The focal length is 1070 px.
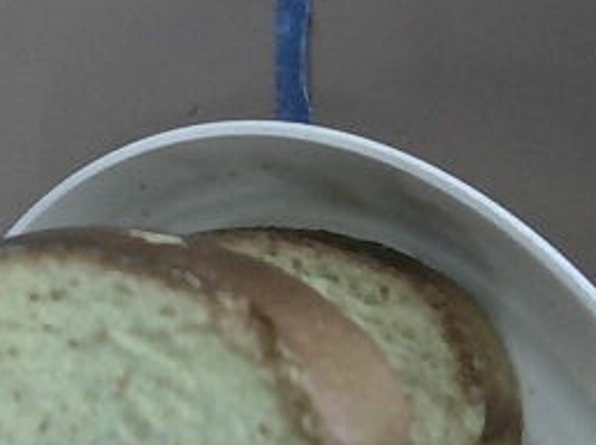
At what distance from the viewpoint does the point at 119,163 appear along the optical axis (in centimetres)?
23.8

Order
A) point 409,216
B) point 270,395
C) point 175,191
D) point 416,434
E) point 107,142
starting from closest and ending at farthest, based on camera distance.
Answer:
1. point 270,395
2. point 416,434
3. point 409,216
4. point 175,191
5. point 107,142

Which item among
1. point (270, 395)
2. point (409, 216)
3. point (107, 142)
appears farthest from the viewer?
point (107, 142)

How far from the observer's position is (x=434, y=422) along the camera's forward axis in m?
0.20

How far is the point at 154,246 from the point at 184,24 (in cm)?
12.4

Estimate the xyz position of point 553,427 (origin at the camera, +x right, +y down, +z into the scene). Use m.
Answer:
(0.047, 0.038, 0.209)

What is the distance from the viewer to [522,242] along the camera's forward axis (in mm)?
196

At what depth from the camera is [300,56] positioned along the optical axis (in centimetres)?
24.7

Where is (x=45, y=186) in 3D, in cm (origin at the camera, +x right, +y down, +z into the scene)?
(-6.9, -1.0, 29.1)

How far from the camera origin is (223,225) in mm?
238

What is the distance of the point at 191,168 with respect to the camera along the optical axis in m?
0.23

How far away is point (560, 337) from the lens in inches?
8.09

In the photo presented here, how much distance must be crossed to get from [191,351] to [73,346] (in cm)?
1.9

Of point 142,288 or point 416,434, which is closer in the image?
point 142,288

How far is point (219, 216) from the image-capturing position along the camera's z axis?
0.24m

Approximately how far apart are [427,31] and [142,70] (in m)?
0.08

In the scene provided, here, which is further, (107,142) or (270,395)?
(107,142)

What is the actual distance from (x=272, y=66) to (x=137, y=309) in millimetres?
116

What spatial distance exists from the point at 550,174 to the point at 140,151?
87mm

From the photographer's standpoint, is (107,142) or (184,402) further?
(107,142)

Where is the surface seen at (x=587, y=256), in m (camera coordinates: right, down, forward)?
(0.056, 0.006, 0.214)

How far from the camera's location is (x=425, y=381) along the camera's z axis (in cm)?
19.7
